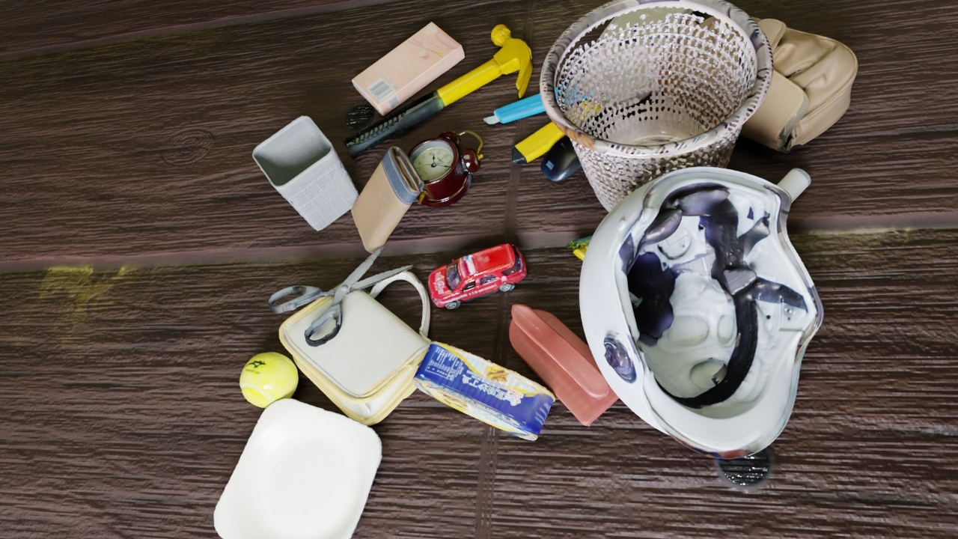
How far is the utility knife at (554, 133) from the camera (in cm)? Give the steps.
Opposite edges: (512, 161), (594, 108)
True size parallel to the image plane ≈ 12.9 cm
Size in the image = √((594 - 512)² + (161 - 108)²) = 98 px
Focal length ≈ 690 px
Distance = focal length × true size / size in the image = 690 × 12.9 / 98 = 90.8 cm
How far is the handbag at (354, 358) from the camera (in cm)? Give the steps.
Opposite edges: (309, 379), (424, 286)
True size parallel to the image plane ≈ 17.4 cm
Size in the image = √((424 - 309)² + (379 - 286)²) = 148 px
Distance = focal length × true size / size in the image = 690 × 17.4 / 148 = 81.1 cm
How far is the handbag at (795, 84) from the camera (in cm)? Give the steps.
Opposite edges: (779, 20), (779, 150)
True size parallel to the image plane ≈ 15.7 cm
Size in the image = 150 - 20 = 130 px
Distance = focal length × true size / size in the image = 690 × 15.7 / 130 = 83.3 cm
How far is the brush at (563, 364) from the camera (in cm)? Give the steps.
Opposite edges: (512, 305), (606, 409)
True size parallel to the image plane ≈ 14.8 cm
Size in the image = √((606 - 512)² + (409 - 305)²) = 140 px
Distance = focal length × true size / size in the image = 690 × 14.8 / 140 = 72.9 cm
